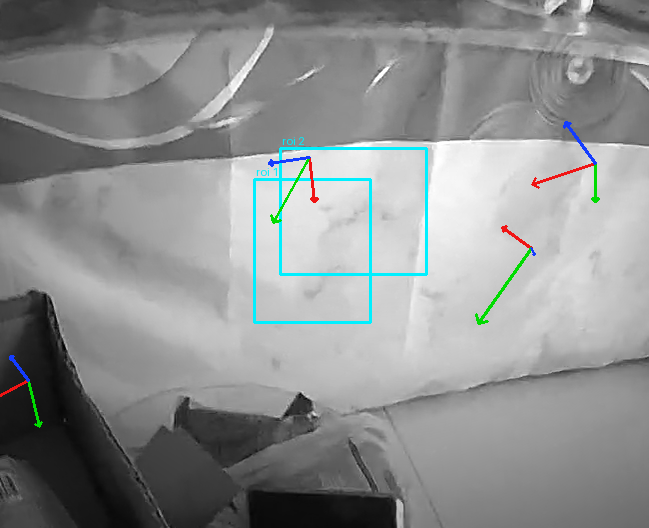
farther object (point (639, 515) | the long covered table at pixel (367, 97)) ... Point (639, 515).
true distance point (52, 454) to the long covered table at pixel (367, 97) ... 374 millimeters.
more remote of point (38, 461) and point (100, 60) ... Point (100, 60).
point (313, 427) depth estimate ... 573 millimeters.
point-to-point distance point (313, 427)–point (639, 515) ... 396 millimeters.
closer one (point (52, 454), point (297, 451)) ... Point (52, 454).
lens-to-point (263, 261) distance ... 633 millimeters.
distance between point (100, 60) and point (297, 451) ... 316 millimeters.
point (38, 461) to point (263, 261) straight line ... 334 millimeters.
